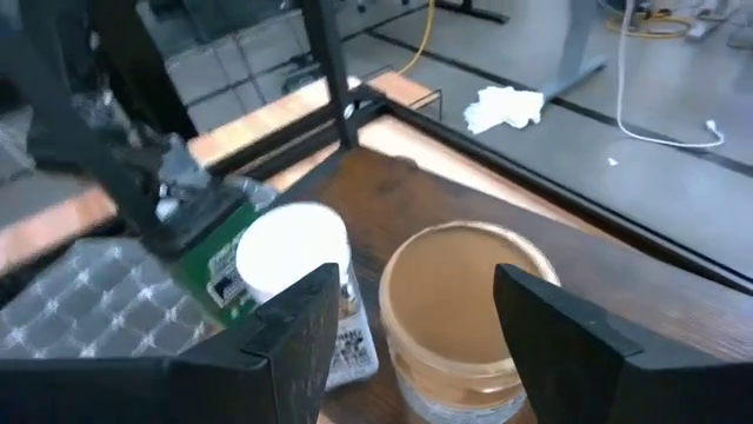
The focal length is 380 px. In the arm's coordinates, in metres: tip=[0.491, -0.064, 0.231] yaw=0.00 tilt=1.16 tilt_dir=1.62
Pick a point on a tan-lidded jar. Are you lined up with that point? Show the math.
Tan-lidded jar: pixel (459, 381)
Going straight down, the gripper lands at: (422, 315)
Error right in the image ≈ 0.009 m
Error up in the image ≈ -0.018 m
Image right, in the arm's axes = (cos(yaw), sin(yaw)) = (cos(0.00), sin(0.00)) = (1.000, 0.000)
Image up, in the arm's axes = (-sin(yaw), cos(yaw)) = (0.000, 1.000)
Move = error right × image right + error up × image up = 0.009 × (1.000, 0.000) + (-0.018) × (0.000, 1.000) = (0.009, -0.018) m
Target = tip + move = (0.491, -0.064) + (0.009, -0.018) = (0.500, -0.082) m
Length of the move = √(0.009² + (-0.018)²) = 0.02012 m
Lined up (within 0.02 m)? 0.02012 ≥ 0.02, so no
